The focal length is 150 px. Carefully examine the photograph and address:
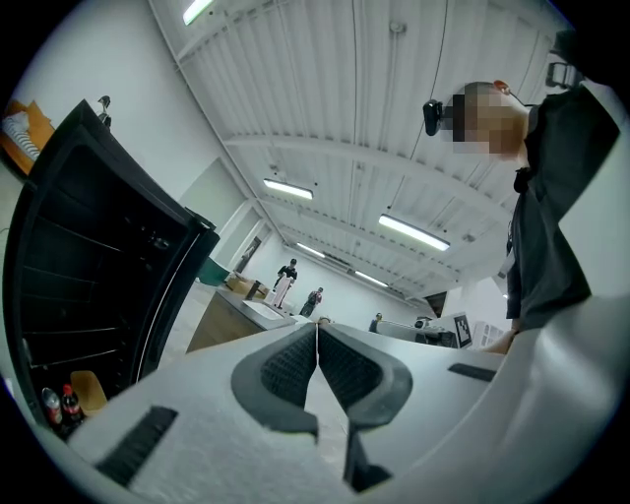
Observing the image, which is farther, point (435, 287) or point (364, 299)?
point (364, 299)

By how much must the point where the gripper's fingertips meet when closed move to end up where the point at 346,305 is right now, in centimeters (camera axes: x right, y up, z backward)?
(95.2, -161.8, -424.8)

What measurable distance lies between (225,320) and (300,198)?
121.29 inches

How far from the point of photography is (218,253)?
3614 millimetres

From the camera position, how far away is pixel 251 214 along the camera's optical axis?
4316 mm

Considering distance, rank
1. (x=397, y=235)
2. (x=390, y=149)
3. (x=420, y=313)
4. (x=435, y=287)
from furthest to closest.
(x=420, y=313)
(x=435, y=287)
(x=397, y=235)
(x=390, y=149)

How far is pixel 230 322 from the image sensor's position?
799mm

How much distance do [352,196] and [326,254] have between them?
8.493 ft

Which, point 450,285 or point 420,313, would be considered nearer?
point 450,285

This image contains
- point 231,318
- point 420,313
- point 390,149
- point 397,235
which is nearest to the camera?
point 231,318

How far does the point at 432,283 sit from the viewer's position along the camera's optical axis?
3.282 metres

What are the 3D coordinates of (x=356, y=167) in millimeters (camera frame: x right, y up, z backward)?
(602, 1196, -1922)

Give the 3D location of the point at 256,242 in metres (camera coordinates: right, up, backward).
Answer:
(-1.988, 0.296, -4.879)

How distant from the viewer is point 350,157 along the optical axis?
1.619 m

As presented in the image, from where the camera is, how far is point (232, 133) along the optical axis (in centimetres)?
228.8

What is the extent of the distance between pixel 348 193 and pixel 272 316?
2274mm

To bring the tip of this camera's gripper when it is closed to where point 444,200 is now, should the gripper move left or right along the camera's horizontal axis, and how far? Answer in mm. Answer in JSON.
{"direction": "right", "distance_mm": 1737}

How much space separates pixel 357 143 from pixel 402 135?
54.6 centimetres

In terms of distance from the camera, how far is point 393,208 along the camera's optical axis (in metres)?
2.244

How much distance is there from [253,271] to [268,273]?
0.530 meters

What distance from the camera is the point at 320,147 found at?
1699 mm

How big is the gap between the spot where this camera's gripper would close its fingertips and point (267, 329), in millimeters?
826

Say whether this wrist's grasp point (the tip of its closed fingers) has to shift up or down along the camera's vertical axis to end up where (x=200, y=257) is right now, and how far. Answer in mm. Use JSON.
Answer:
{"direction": "up", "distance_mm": 38}

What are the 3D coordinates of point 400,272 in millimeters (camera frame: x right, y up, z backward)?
(2469, -605, -3935)

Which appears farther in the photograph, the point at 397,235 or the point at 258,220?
the point at 258,220

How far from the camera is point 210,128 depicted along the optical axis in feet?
6.719

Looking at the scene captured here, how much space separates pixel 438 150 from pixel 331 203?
83.11 inches
